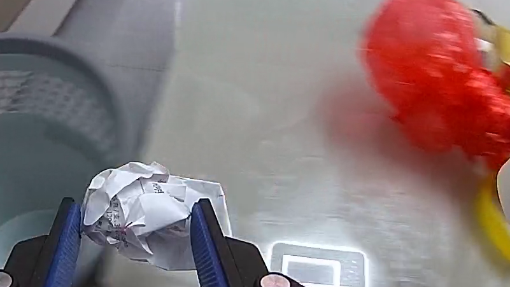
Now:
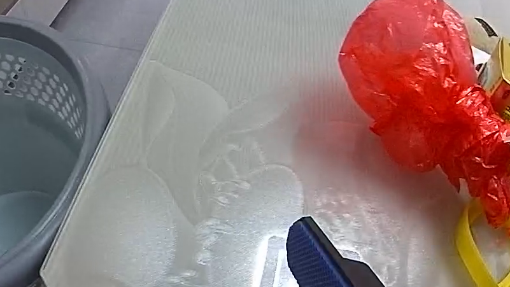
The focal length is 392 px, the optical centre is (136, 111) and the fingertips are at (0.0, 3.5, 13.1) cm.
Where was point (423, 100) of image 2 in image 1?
[440, 85]
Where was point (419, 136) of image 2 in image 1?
[438, 119]
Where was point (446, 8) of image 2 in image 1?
[451, 0]
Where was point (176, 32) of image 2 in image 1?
[196, 40]
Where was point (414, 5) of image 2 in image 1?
[422, 0]
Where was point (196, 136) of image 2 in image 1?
[234, 136]
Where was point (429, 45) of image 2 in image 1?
[440, 35]
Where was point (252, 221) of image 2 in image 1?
[297, 210]
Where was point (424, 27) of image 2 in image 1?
[433, 18]
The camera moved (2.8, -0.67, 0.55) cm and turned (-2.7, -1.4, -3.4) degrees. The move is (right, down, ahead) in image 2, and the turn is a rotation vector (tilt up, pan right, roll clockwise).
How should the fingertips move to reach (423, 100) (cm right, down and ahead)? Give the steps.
Same point in image 1: (440, 85)
Lens distortion: too large to triangulate
Depth by eye ≈ 15.1 cm
Right of the camera ≈ 13.8 cm
Down from the camera ≈ -0.5 cm
Offset = (right, down, depth) − fingertips = (13.8, -0.5, 15.1) − (0.0, 3.5, 13.1) = (13.8, -4.0, 2.0) cm
Would the fingertips close on that exact spot? no
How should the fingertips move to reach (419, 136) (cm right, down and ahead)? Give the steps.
Same point in image 1: (438, 119)
Lens distortion: too large to triangulate
Depth by eye ≈ 16.2 cm
Right of the camera ≈ 14.5 cm
Down from the camera ≈ 1.3 cm
Offset = (right, down, depth) − fingertips = (14.5, 1.3, 16.2) − (0.0, 3.5, 13.1) = (14.5, -2.2, 3.1) cm
Would the fingertips close on that exact spot? no
